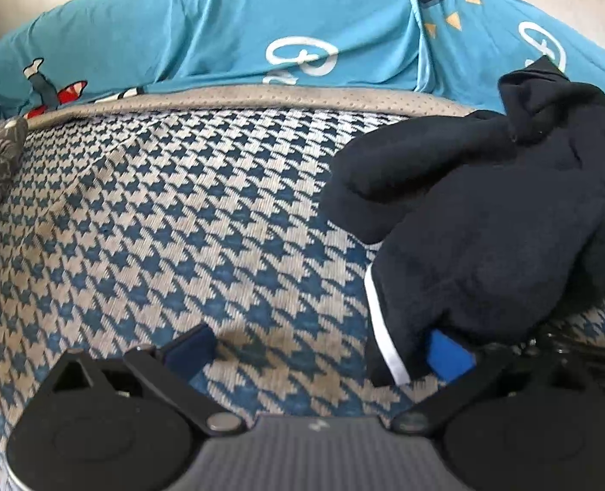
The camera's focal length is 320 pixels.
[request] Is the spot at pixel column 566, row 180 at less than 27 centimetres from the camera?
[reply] yep
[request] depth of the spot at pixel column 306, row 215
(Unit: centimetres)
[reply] 20.6 centimetres
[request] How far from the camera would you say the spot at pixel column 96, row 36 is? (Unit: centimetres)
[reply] 28.3 centimetres
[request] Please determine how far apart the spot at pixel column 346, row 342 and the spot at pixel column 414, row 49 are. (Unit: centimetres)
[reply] 30.5 centimetres
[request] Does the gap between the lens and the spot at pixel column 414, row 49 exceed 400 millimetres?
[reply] nope
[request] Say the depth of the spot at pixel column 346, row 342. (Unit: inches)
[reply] 6.0 inches
